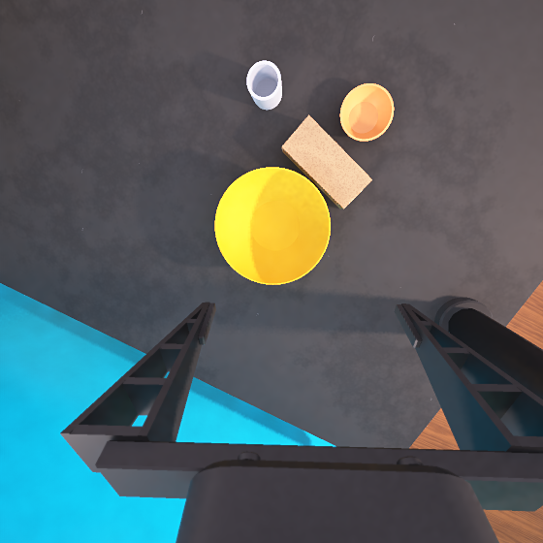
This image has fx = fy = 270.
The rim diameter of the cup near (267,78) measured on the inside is 1.7 in.
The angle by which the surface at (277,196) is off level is 32 degrees.
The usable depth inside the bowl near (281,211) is 2.4 in.
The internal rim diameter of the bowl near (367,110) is 2.9 in.
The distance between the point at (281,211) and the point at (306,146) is 4.5 in.
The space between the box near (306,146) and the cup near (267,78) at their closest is 2.2 in.
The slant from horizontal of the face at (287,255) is 35 degrees.
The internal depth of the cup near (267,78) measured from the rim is 1.7 in.
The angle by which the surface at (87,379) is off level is 90 degrees.
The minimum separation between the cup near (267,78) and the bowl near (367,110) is 3.8 in.
